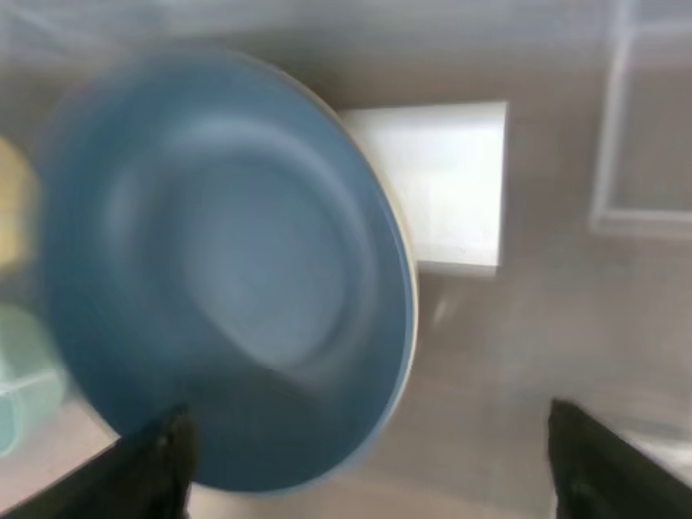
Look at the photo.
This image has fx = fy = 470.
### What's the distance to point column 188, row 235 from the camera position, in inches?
11.0 in

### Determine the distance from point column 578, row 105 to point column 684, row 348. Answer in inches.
4.7 in

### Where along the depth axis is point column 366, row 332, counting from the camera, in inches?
9.3 in

